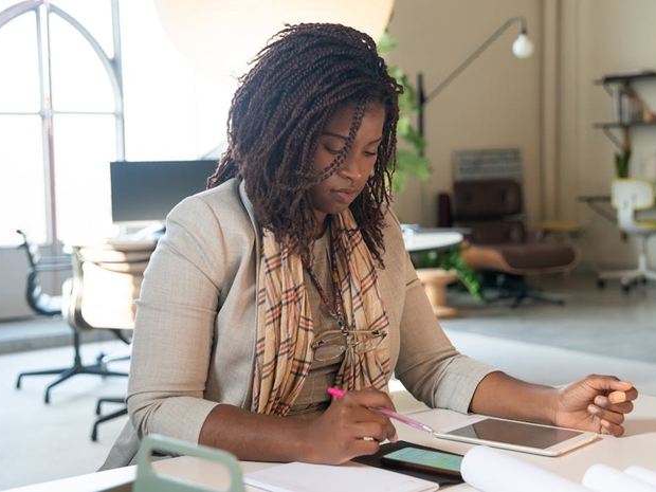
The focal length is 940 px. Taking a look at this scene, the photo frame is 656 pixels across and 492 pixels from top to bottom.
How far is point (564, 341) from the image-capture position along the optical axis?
19.6 feet

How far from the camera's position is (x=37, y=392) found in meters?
5.03

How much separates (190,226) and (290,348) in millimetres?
251

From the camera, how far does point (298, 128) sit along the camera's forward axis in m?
1.48

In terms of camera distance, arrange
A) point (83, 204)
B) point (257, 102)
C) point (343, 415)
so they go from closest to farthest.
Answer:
point (343, 415) → point (257, 102) → point (83, 204)

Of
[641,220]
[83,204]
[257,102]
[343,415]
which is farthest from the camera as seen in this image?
[641,220]

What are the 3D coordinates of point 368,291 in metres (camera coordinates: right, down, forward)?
(0.07, 0.08, 1.61)

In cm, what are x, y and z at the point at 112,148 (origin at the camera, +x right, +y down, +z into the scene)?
(-165, -75, 725)

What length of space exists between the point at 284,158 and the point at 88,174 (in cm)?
594

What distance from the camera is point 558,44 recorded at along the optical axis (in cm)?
975

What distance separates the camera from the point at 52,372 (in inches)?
202

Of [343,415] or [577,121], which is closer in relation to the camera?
[343,415]

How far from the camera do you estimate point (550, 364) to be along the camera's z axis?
5.06 m

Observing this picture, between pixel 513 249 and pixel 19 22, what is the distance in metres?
4.18

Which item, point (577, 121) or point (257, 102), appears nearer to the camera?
point (257, 102)

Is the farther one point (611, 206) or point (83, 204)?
point (611, 206)

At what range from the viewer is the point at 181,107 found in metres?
7.42

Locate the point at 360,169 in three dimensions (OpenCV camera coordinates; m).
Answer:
(0.05, -0.12, 1.51)

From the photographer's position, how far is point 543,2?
9.71 m

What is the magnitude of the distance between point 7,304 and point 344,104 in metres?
5.94

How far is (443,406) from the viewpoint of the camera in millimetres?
1656

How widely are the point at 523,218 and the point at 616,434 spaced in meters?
8.29

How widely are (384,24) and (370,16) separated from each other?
135mm
